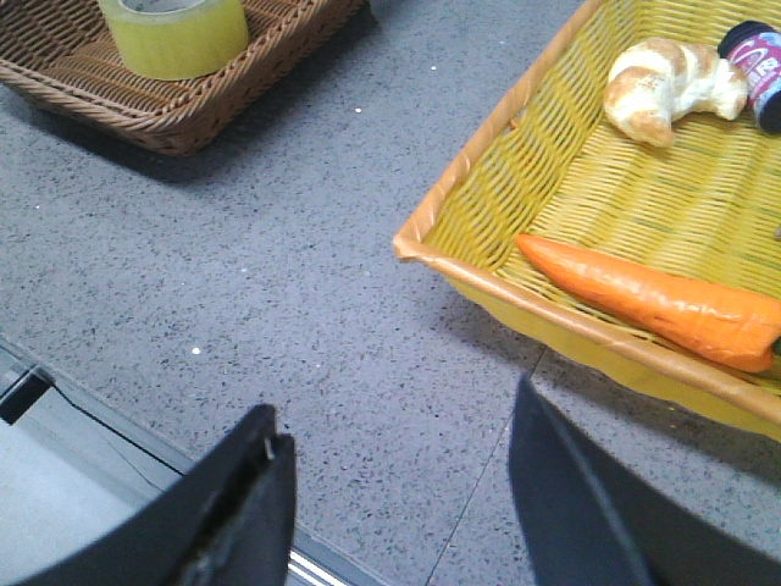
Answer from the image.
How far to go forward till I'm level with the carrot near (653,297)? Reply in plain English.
Looks like 191 millimetres.
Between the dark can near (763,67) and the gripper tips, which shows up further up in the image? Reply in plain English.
The dark can near (763,67) is further up in the image.
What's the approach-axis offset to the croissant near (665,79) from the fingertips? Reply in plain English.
342 millimetres or so.
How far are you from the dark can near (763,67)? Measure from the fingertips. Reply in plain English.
442 millimetres.
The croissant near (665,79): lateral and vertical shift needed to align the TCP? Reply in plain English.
Needs 186 millimetres to the right and 53 millimetres up to point at the croissant near (665,79).
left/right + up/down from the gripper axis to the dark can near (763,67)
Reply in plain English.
To center the dark can near (763,67) on the tool axis, the gripper moves 258 millimetres to the right and 61 millimetres up.
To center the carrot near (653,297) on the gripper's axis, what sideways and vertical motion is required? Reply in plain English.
Aligning the claw with the carrot near (653,297) in the tool frame takes 133 millimetres to the right and 47 millimetres down.
